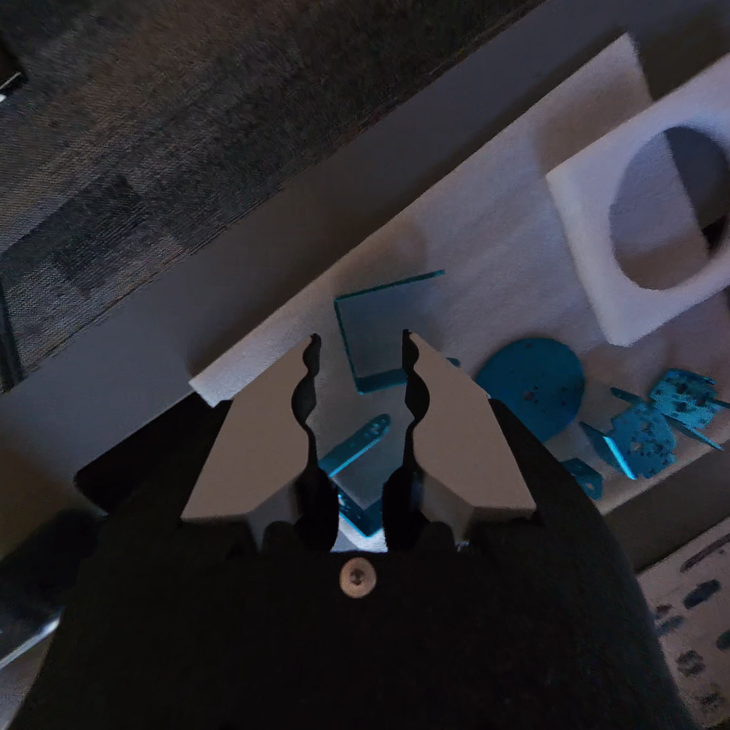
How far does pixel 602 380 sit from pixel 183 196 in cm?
100.1

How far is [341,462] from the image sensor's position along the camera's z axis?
7.52 inches

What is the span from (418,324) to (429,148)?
0.098 m

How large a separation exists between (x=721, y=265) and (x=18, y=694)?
2.012 ft

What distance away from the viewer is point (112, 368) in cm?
19.0

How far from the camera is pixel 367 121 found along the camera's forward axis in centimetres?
81.0

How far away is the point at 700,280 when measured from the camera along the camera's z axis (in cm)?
18.5

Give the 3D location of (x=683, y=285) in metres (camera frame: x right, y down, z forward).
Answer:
(0.193, -0.048, 0.186)

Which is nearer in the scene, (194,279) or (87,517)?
(194,279)

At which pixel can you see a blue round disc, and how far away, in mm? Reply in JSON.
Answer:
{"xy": [531, 391], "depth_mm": 211}

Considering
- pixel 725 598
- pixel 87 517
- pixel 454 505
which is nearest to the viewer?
pixel 454 505

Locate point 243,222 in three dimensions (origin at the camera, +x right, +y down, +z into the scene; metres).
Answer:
(-0.069, -0.081, 0.174)

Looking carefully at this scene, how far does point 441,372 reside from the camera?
0.348 ft

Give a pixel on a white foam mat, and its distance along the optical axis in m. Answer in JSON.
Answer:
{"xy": [494, 245], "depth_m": 0.185}

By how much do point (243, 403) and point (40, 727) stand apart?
0.207ft

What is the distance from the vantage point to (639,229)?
19.0 cm

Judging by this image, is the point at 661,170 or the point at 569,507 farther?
the point at 661,170

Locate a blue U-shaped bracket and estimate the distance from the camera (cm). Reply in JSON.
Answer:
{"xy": [379, 340], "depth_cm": 19.4}

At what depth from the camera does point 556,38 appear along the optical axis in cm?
16.3

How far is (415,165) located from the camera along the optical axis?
17.3 cm
